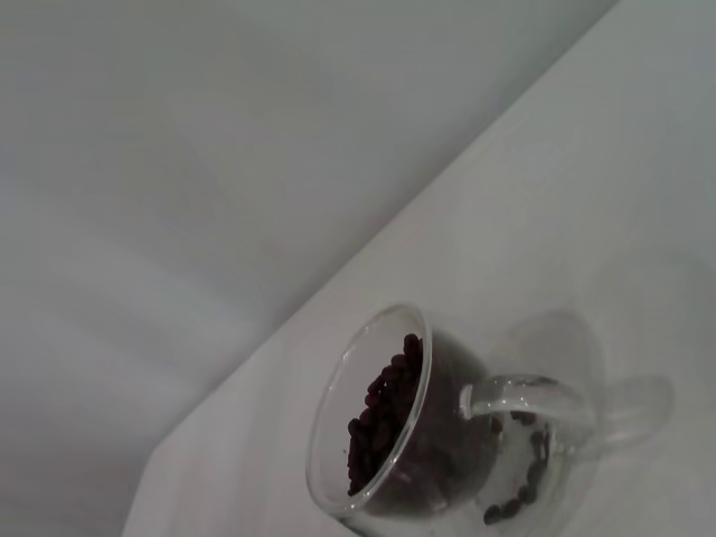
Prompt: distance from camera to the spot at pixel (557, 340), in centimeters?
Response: about 31.2 cm

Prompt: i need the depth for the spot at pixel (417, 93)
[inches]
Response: about 18.7 in

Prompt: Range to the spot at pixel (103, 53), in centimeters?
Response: about 47.5 cm

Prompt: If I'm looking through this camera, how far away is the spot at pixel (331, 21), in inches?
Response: about 17.5 in

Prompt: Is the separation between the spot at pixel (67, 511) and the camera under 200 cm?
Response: yes

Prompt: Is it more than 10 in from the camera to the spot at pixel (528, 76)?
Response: yes

